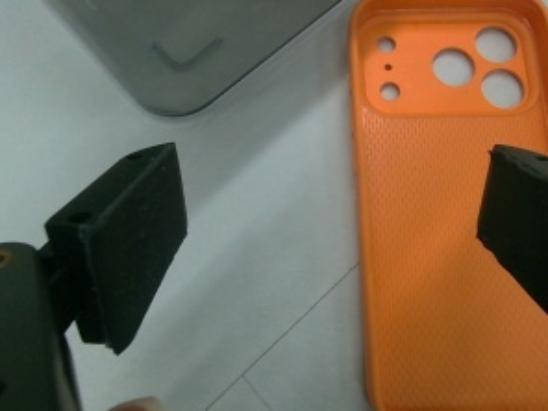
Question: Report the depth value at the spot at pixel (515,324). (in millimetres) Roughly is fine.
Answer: 127

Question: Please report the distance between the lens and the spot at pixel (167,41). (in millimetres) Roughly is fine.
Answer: 162

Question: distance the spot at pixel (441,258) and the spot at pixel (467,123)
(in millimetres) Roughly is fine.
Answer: 52

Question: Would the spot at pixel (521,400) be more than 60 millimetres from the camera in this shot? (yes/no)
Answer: Yes.

